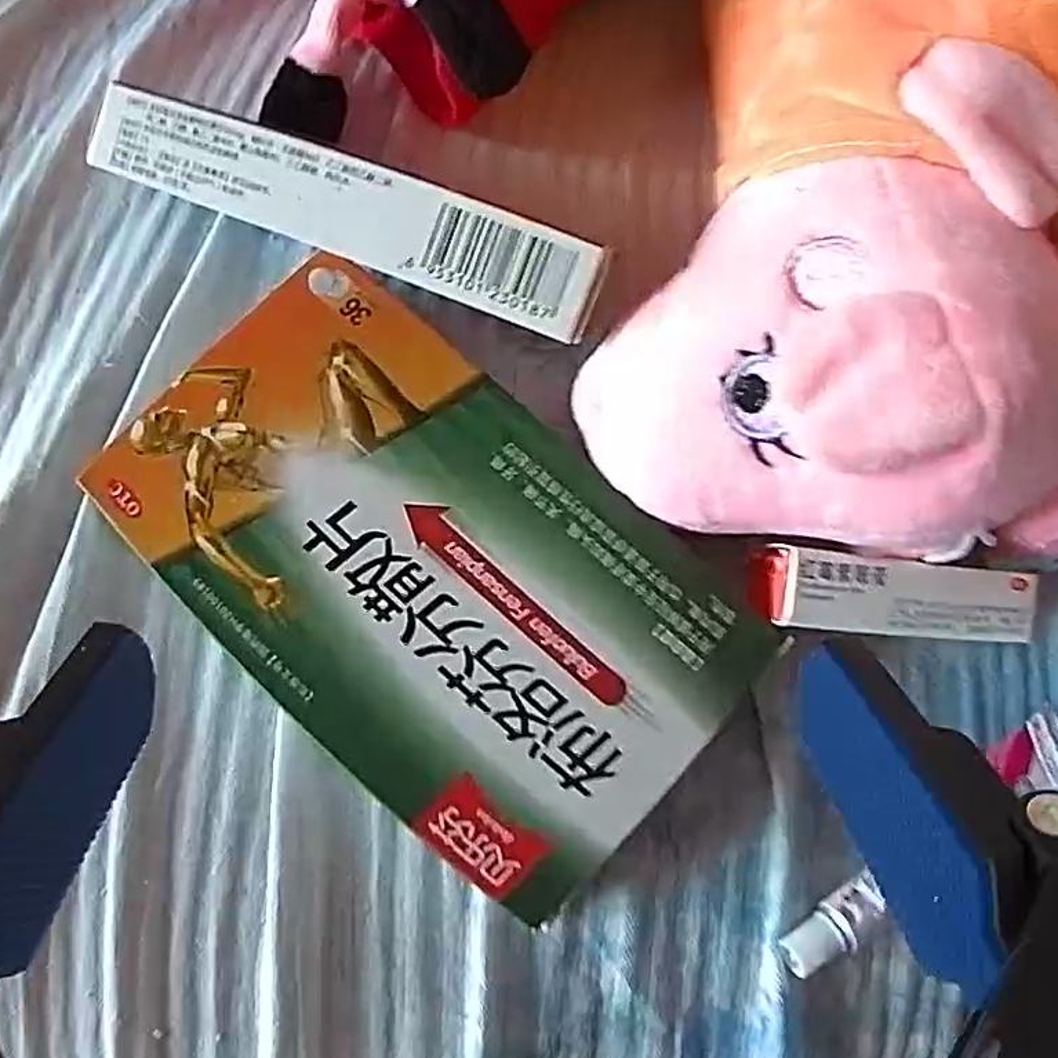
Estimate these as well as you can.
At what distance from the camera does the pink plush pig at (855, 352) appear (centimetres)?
14.3 centimetres.

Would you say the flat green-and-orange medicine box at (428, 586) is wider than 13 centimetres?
Nope.

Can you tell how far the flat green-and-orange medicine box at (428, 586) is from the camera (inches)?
6.8 inches.

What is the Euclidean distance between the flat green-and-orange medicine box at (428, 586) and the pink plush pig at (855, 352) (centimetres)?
9.7 centimetres.

